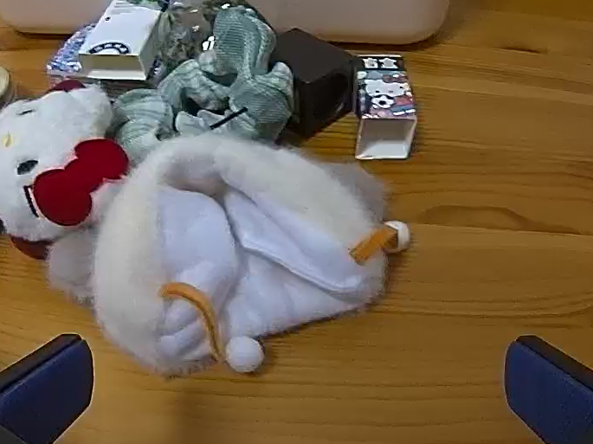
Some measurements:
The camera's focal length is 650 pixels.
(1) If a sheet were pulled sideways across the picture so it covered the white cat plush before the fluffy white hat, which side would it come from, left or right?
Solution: Left.
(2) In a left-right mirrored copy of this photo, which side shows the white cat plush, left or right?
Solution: Right.
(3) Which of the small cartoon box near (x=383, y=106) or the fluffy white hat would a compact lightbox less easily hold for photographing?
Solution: The fluffy white hat.
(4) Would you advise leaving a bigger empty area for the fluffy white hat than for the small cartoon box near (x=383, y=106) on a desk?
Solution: Yes.
